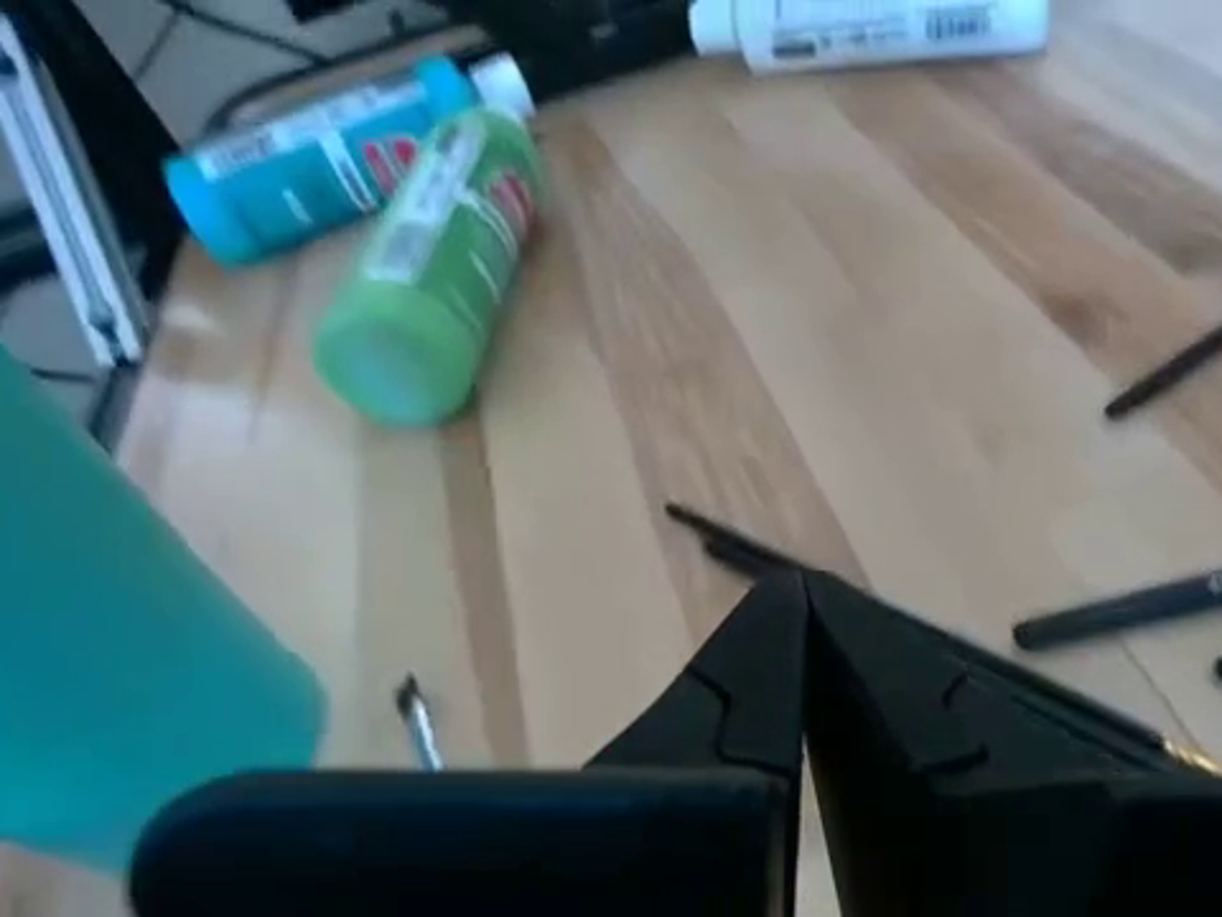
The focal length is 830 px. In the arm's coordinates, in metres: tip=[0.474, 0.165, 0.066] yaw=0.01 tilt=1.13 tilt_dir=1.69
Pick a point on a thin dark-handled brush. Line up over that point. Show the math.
Thin dark-handled brush: pixel (721, 538)
Going straight down, the gripper lands at: (869, 822)
Error right in the picture ≈ -0.029 m
Error up in the picture ≈ 0.074 m
Picture right, in the arm's axes = (cos(yaw), sin(yaw)) = (cos(0.01), sin(0.01)) = (1.000, 0.010)
Picture up, in the arm's axes = (-sin(yaw), cos(yaw)) = (-0.010, 1.000)
Move = error right * picture right + error up * picture up = -0.029 * (1.000, 0.010) + 0.074 * (-0.010, 1.000) = (-0.030, 0.074) m
Target = tip + move = (0.474, 0.165) + (-0.030, 0.074) = (0.444, 0.239) m
Length of the move = sqrt((-0.030)^2 + 0.074^2) = 0.080 m
Lined up before moving (within 0.02 m)? 0.080 >= 0.02, so no
